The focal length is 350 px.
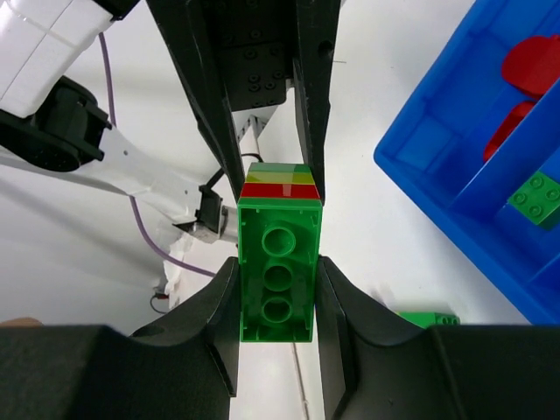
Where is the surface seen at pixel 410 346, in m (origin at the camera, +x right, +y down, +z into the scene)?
(0.012, 0.013, 0.033)

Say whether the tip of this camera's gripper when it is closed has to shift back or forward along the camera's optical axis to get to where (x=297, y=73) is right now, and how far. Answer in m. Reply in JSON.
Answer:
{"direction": "forward", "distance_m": 0.027}

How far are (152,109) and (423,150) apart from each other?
0.706 meters

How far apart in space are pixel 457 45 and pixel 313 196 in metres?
0.237

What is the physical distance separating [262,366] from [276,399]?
0.058m

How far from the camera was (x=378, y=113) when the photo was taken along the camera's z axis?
472 millimetres

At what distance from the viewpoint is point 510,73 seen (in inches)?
11.28

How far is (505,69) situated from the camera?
29.1 cm

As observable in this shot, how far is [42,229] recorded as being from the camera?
1.133 meters

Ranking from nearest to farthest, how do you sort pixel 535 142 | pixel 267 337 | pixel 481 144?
pixel 267 337, pixel 535 142, pixel 481 144

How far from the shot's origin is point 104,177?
17.59 inches

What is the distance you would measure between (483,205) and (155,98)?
76.4 centimetres

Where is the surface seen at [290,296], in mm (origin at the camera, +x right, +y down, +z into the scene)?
(2, 33, 138)

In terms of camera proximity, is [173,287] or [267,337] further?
[173,287]

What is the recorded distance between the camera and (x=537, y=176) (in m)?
0.257

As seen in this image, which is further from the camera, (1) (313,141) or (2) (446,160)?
(2) (446,160)

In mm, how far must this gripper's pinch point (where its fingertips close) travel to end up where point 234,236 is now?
523

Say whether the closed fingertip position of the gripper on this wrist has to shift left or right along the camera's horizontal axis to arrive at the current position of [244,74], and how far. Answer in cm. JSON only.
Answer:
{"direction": "left", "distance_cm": 2.2}

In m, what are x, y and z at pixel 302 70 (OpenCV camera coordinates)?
(0.008, -0.069, 0.166)

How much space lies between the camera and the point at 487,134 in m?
0.325

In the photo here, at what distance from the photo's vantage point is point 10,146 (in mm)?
359

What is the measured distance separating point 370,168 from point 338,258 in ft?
0.423

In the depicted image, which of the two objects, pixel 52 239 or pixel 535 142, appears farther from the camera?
pixel 52 239

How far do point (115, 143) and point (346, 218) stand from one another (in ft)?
1.052

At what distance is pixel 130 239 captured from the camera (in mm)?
1239

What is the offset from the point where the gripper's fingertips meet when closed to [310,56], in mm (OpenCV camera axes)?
(14, -97, 14)

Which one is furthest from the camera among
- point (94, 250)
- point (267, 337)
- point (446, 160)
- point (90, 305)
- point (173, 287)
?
point (90, 305)
